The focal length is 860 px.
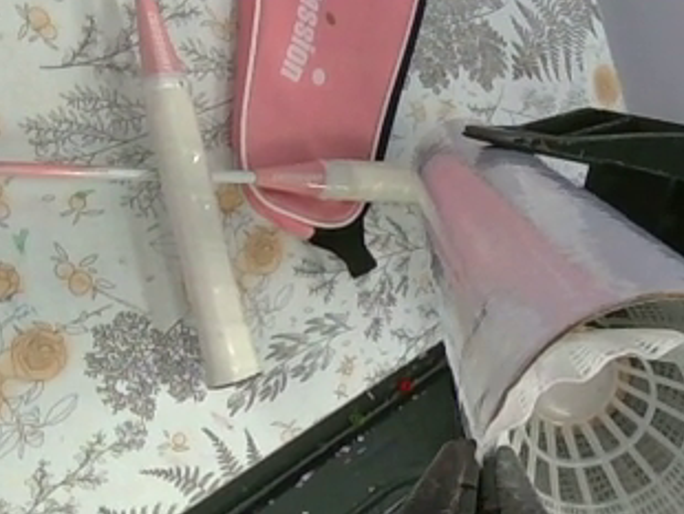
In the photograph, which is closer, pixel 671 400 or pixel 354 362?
pixel 671 400

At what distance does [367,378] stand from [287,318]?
2.98 inches

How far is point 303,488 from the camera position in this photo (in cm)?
54.9

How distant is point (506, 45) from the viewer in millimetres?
717

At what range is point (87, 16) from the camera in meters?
0.497

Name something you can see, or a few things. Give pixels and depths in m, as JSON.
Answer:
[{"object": "white shuttlecock", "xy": [674, 448], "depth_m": 0.190}]

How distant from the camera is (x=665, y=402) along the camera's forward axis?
193mm

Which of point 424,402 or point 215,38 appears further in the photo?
point 424,402

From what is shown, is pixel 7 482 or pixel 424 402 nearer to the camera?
pixel 7 482

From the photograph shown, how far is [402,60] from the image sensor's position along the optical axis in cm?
62.0

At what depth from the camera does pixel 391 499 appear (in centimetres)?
59.3

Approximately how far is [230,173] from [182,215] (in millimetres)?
54

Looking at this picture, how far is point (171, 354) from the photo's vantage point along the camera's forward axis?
50.4cm

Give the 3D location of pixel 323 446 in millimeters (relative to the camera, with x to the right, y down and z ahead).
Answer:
(-12, 124, 563)

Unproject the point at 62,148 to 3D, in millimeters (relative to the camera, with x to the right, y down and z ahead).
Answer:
(-141, -54, 480)

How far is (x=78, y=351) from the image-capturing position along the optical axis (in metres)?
0.472

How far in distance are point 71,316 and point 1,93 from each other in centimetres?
11.4

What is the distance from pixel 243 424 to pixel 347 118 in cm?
20.9
